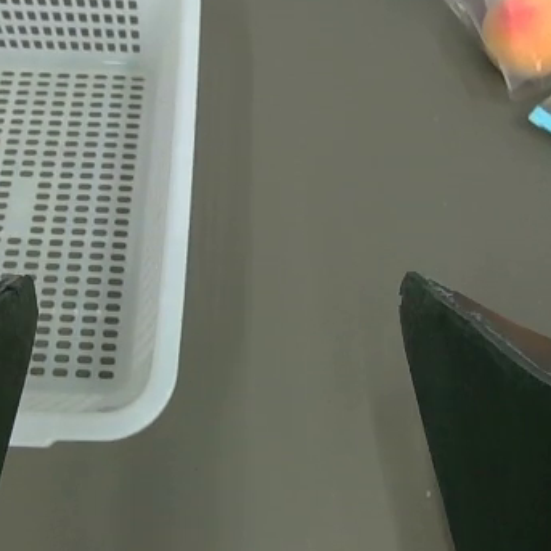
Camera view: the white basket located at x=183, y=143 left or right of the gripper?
That's left.
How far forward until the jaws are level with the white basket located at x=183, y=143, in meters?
That'd be 0.199 m.
